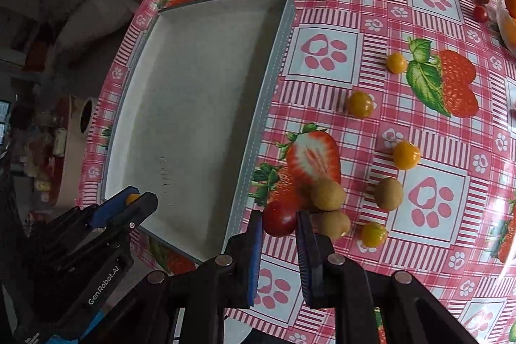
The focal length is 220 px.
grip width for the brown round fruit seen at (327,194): 2.8 cm
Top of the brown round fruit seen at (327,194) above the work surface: 2.1 cm
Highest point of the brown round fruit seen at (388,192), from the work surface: 2.2 cm
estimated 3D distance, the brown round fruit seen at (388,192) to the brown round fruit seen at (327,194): 4.8 cm
